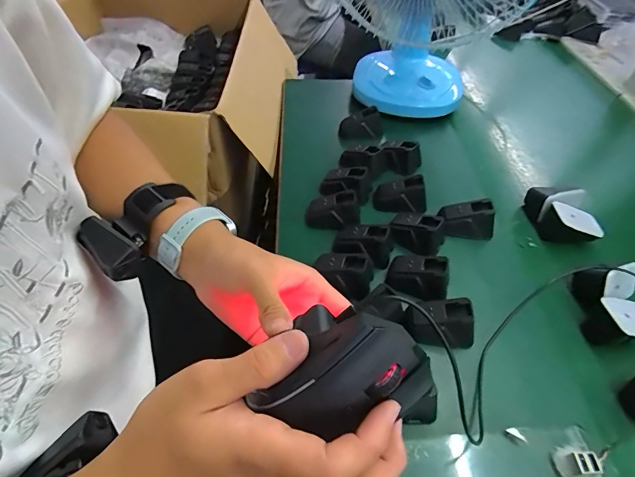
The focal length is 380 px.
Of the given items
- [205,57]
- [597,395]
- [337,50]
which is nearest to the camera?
[597,395]

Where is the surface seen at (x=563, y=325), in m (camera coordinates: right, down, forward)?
(0.274, 0.097, 0.421)

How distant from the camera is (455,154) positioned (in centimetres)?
67.3

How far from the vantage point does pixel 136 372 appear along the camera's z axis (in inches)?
15.72

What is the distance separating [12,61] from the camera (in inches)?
9.29

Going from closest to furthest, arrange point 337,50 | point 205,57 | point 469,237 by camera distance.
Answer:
1. point 469,237
2. point 205,57
3. point 337,50

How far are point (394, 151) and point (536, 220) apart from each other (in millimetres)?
222

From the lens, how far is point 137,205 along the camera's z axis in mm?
339

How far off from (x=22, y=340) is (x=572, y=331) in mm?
508

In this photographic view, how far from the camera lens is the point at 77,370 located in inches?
12.19

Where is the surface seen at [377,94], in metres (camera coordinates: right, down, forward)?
(0.105, -0.253, 0.664)

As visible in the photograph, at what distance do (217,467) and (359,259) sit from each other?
27.1 cm

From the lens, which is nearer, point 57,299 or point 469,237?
point 57,299

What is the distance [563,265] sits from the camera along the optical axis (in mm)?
480

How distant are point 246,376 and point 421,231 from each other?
0.314 metres

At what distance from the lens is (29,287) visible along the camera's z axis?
0.258m

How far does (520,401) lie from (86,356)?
39.2 cm

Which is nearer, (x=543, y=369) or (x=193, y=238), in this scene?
(x=193, y=238)

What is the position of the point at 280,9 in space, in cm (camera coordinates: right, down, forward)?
(-13.8, -84.7, 140.1)

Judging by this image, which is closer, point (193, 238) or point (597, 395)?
point (193, 238)

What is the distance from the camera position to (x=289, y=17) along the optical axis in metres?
1.395

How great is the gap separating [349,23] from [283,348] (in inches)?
58.17

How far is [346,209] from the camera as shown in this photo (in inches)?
19.00
